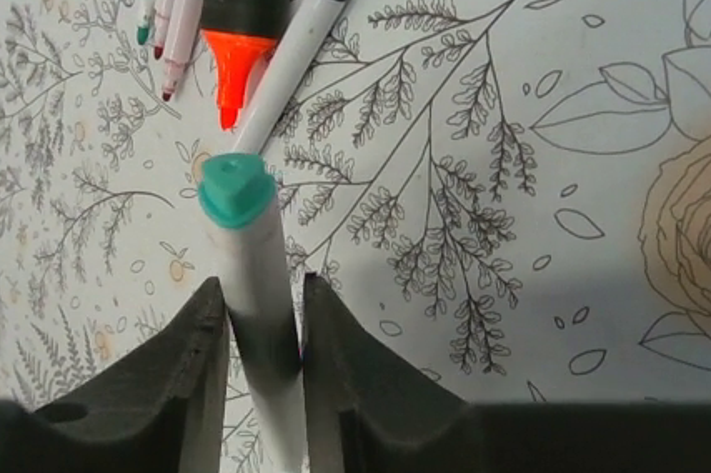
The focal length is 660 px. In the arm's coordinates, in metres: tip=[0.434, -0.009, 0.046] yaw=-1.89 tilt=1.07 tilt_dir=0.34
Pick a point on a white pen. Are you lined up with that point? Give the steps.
White pen: pixel (258, 267)
Spot straight below the gripper: (365, 272)
Error right in the picture ≈ 0.022 m, after correcting for the viewing angle (in raw pixels, the point is left of the landing spot)
Error up in the picture ≈ 0.012 m
Picture right, in the arm's axes = (cos(yaw), sin(yaw)) = (cos(-1.89), sin(-1.89)) = (-0.314, -0.949)
Picture up, in the arm's axes = (-sin(yaw), cos(yaw)) = (0.949, -0.314)
Move = error right × picture right + error up × picture up = 0.022 × (-0.314, -0.949) + 0.012 × (0.949, -0.314) = (0.004, -0.025) m
Target = tip + move = (0.434, -0.009) + (0.004, -0.025) = (0.438, -0.034) m
Distance to move = √(0.004² + (-0.025)²) = 0.025 m
Lined up (within 0.02 m)? 0.025 ≥ 0.02, so no
